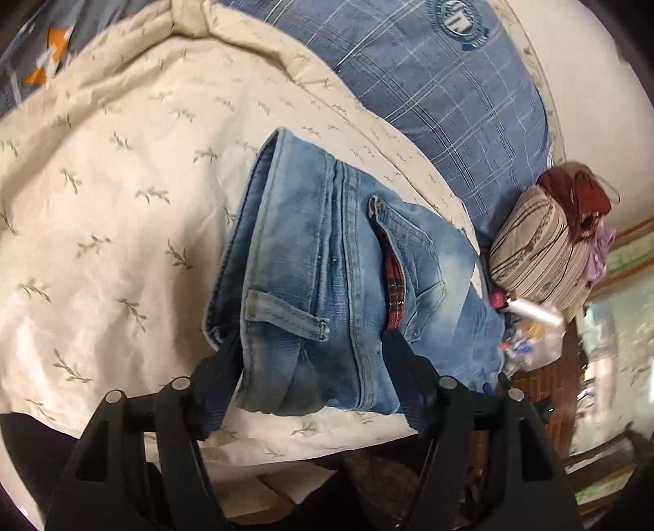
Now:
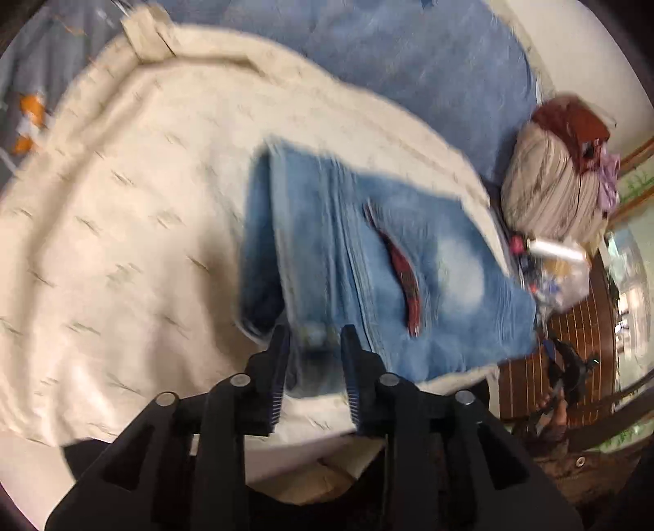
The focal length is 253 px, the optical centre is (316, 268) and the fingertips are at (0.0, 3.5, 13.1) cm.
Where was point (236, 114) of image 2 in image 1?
[254, 108]
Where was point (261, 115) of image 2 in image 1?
[278, 115]
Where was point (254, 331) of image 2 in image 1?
[218, 340]
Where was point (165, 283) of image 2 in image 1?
[136, 268]
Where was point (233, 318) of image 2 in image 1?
[201, 323]
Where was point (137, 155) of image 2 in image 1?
[143, 121]
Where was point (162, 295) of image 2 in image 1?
[130, 280]
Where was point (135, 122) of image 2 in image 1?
[151, 86]
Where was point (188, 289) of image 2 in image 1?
[159, 279]
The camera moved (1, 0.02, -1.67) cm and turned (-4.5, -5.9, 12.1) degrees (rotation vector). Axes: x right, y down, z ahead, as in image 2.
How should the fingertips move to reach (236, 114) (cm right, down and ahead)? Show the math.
Same point in image 1: (254, 108)
Lens distortion: too large to triangulate
Depth by eye ~ 23.2 cm
Right of the camera ~ -8.9 cm
Down from the camera ~ -17.0 cm
Offset = (right, down, depth) - fingertips = (-8.9, -17.0, 23.2) - (0.0, 3.5, 13.1) = (-8.9, -20.5, 10.1) cm
Is that point where the fingertips would close? no
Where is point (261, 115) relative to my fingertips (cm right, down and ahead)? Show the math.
Same point in image 1: (278, 115)
Lens distortion: too large to triangulate
Depth by eye ~ 25.1 cm
Right of the camera ~ -6.4 cm
Down from the camera ~ -17.8 cm
Offset = (right, down, depth) - fingertips = (-6.4, -17.8, 25.1) - (0.0, 3.5, 13.1) = (-6.4, -21.3, 12.0) cm
Is that point where the fingertips would close? no
